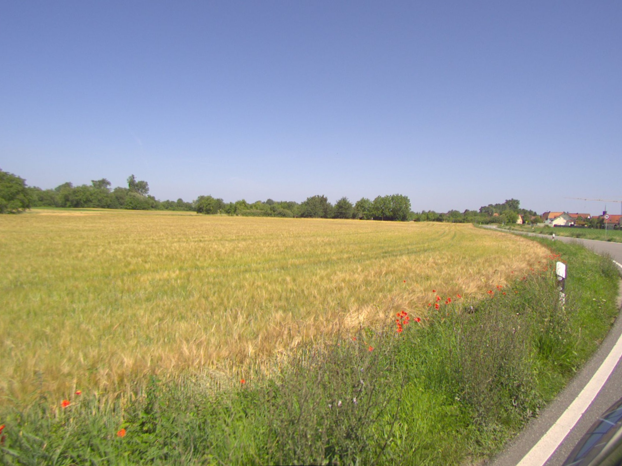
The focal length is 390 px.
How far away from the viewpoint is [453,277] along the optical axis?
34.3ft

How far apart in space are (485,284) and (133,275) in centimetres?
921

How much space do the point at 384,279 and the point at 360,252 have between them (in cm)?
755

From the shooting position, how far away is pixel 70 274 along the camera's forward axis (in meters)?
10.2

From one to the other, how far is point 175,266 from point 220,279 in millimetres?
2818

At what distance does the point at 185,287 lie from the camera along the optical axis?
910cm

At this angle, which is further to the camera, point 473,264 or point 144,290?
point 473,264

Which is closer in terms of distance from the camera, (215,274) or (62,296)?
(62,296)

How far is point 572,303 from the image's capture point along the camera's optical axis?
7.02 m

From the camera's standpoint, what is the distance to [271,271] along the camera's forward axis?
12741mm

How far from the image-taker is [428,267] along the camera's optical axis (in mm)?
13194

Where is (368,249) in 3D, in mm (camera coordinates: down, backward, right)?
(803, -20325, 3017)

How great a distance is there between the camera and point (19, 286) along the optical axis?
29.8 ft

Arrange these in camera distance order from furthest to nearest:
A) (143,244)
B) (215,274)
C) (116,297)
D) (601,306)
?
(143,244) > (215,274) > (116,297) > (601,306)

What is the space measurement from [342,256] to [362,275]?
5830mm

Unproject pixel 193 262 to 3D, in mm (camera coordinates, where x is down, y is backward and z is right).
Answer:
(976, -13289, -4096)

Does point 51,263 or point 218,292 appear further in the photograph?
point 51,263

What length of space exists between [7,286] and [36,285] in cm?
59

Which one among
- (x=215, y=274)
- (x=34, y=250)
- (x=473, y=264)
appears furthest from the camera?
(x=34, y=250)

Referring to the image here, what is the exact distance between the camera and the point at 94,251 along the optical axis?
14615mm

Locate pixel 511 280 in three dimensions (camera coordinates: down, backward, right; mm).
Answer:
(1228, -10498, 5360)

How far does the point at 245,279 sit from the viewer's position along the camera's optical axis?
998 centimetres

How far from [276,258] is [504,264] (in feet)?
27.2
